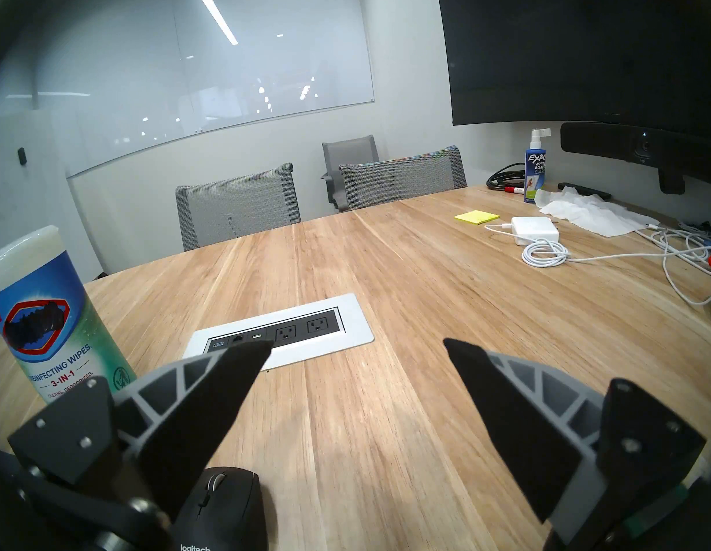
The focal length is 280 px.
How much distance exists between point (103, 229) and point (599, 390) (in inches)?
124.59

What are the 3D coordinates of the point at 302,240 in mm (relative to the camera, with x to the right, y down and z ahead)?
(-136, -89, 710)

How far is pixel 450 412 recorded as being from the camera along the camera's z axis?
0.760 ft

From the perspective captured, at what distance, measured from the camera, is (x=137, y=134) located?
196.0 centimetres

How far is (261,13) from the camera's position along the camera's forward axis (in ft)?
6.065

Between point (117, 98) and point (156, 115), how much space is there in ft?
1.242

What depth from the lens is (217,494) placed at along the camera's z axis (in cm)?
16.2

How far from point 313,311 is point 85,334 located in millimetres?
269

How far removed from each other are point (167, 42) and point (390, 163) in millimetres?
2302

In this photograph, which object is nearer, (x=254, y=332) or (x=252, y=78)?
(x=254, y=332)

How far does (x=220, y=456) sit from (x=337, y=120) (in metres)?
2.590

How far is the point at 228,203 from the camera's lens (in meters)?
0.965

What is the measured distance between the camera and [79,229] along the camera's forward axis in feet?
6.366

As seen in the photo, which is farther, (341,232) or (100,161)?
(100,161)

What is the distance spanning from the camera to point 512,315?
329mm

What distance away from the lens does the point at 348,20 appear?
2018 mm

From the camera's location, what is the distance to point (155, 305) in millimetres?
507

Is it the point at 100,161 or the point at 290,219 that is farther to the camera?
the point at 100,161

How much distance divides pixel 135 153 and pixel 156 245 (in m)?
0.807

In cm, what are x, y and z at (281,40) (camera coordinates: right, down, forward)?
(-59.6, -188.5, 197.6)

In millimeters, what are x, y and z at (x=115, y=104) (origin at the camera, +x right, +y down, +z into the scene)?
(-1937, -1368, 1809)

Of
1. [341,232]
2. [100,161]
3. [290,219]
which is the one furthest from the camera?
[100,161]

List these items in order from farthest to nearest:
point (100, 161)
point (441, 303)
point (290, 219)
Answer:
point (100, 161) → point (290, 219) → point (441, 303)
